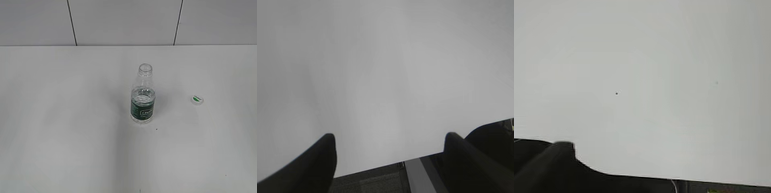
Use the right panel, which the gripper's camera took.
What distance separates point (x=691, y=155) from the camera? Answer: Estimated at 0.317m.
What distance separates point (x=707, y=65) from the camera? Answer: Estimated at 0.310m.
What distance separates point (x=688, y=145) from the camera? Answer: Estimated at 0.317m.
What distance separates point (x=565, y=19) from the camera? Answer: Estimated at 0.326m.
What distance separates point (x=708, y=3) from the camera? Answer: Estimated at 0.306m.
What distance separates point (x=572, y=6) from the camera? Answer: Estimated at 0.325m.
